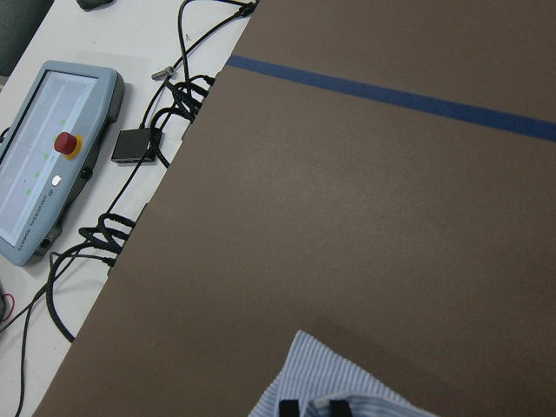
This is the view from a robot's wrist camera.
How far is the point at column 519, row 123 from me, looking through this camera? 21.0 cm
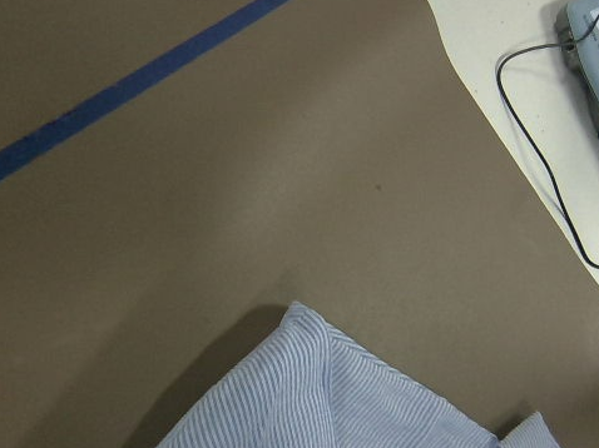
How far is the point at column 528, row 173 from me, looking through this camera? 59.9 cm
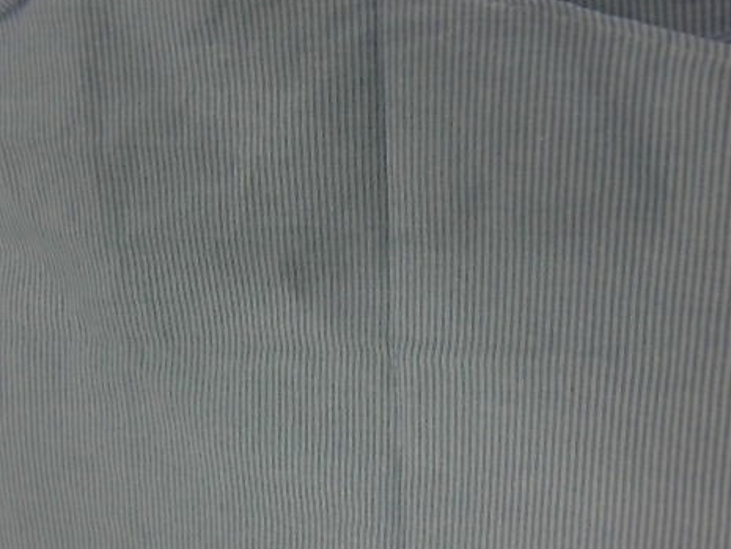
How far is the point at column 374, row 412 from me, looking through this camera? 27.0 cm
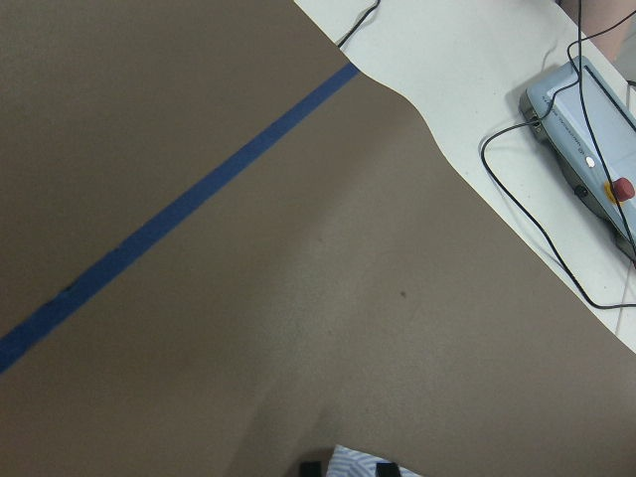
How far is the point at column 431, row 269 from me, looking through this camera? 29.1 cm
